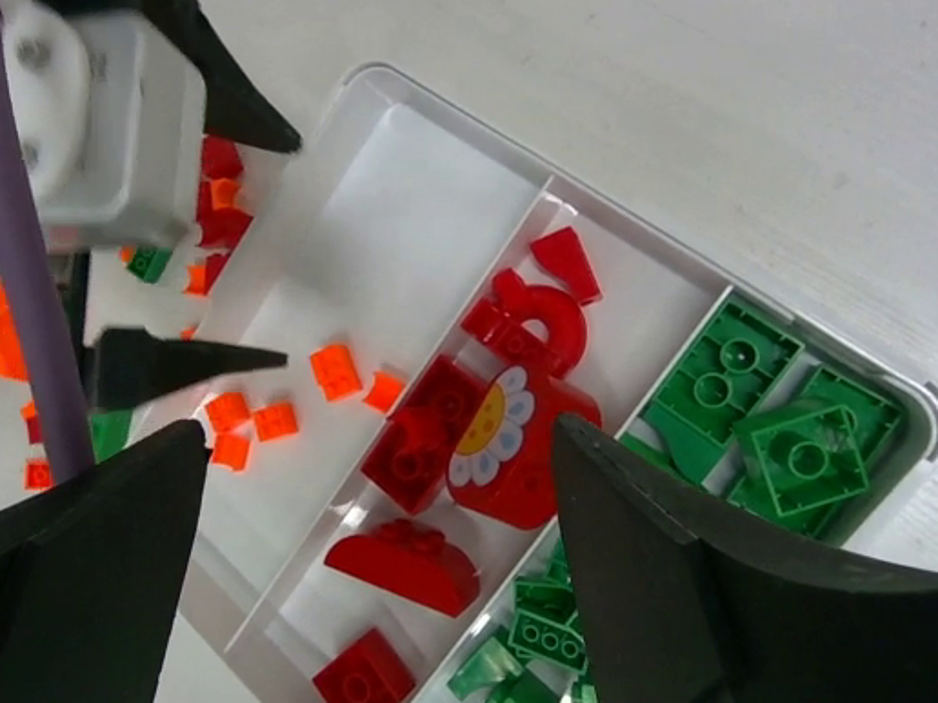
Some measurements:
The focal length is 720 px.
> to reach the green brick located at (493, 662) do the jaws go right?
yep
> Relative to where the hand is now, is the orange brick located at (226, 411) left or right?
left
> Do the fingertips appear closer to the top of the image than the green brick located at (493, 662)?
yep
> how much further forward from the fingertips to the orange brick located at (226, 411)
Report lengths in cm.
12.5 centimetres
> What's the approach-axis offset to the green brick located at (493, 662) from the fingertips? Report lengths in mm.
8 millimetres
